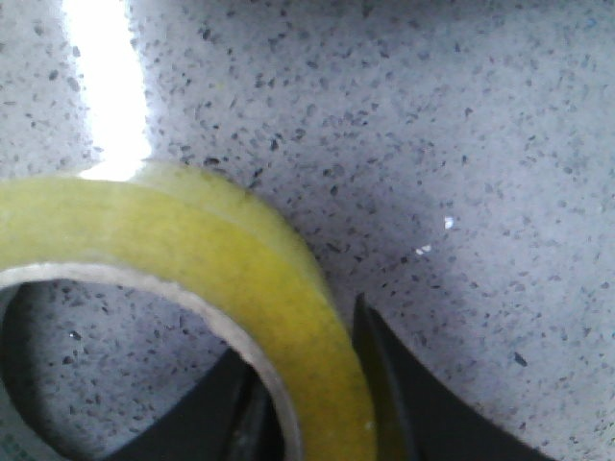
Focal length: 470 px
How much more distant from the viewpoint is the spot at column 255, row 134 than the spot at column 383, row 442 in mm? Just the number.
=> 47
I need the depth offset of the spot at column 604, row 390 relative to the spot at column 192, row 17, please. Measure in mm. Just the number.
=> 43
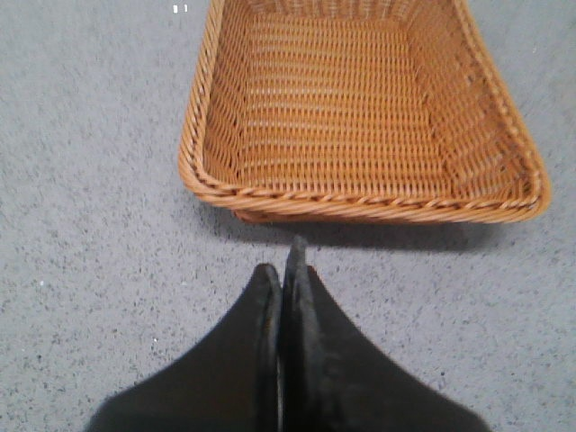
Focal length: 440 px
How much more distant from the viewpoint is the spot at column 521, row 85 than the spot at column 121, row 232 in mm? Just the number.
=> 145
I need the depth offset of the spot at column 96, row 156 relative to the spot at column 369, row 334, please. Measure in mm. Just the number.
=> 72
